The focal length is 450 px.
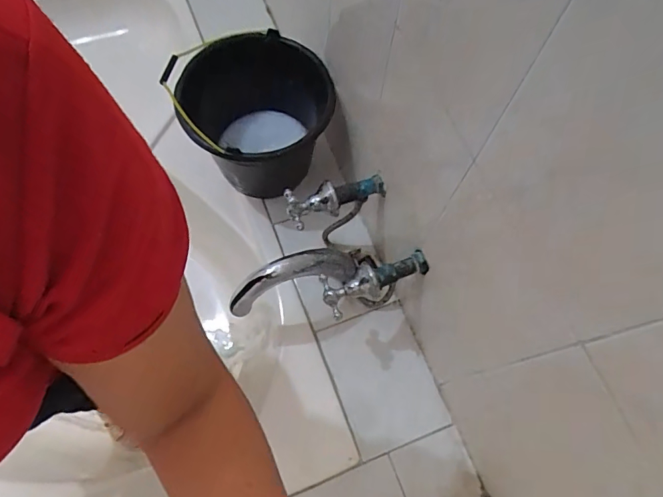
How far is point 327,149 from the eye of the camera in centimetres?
101.6

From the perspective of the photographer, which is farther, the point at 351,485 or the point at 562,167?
the point at 351,485

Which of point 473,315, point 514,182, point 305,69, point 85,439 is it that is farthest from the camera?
point 85,439

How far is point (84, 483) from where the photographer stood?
924 mm

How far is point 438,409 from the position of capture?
0.837 meters

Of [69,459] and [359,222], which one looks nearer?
[359,222]

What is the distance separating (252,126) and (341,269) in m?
0.443

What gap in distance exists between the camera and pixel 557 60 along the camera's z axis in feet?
1.153

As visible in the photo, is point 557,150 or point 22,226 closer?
point 22,226

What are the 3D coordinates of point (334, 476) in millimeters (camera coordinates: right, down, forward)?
(5, 404, 788)

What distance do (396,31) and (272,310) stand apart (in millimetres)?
655

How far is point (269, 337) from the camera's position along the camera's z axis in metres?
0.906

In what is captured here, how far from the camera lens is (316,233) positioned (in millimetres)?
954

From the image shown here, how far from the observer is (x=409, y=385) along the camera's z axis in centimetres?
85.1

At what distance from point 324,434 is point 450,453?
0.758ft

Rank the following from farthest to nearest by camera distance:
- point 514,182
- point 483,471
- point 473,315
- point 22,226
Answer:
point 483,471 > point 473,315 > point 514,182 > point 22,226

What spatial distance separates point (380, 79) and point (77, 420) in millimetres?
1141

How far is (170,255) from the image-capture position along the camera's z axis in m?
0.246

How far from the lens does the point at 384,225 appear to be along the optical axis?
2.958 feet

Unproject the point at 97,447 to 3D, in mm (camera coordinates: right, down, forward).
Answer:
(-621, 528, 1180)

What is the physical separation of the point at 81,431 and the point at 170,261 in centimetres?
119.5

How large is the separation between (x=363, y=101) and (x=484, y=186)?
1.390 feet

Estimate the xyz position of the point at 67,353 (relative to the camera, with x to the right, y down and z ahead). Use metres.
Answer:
(-0.131, 0.052, 0.221)
